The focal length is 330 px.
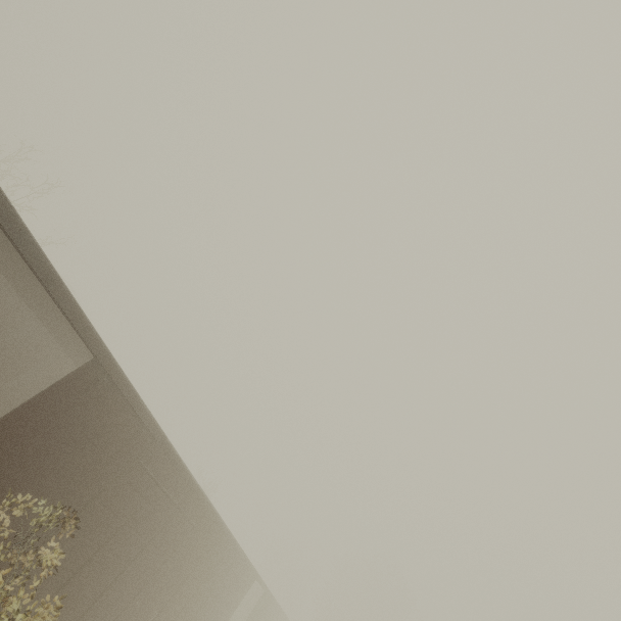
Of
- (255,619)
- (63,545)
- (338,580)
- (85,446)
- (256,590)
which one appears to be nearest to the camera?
(85,446)

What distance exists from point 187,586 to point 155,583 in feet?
6.36

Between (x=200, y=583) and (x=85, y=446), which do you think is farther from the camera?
(x=200, y=583)

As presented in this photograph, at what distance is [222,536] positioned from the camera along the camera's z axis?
1057 cm

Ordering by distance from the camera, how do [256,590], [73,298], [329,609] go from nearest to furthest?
1. [73,298]
2. [256,590]
3. [329,609]

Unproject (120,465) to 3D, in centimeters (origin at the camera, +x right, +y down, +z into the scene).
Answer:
(-357, 290, 610)

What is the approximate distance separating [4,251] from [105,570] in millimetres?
6663

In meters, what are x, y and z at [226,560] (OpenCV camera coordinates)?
(-2.98, 8.83, 11.47)

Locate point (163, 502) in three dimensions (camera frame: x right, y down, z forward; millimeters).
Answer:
(-3408, 4457, 7559)

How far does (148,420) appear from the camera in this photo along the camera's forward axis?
6097 mm

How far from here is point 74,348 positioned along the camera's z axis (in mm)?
7569

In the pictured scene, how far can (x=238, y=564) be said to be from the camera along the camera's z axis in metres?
12.5

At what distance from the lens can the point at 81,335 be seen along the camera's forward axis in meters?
4.56

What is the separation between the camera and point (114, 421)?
5.67 metres

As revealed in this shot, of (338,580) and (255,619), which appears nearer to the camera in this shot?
(255,619)

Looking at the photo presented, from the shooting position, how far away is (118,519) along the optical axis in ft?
21.7

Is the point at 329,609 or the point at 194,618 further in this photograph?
the point at 329,609

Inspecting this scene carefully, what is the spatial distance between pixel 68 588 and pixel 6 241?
6519mm

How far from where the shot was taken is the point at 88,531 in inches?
239
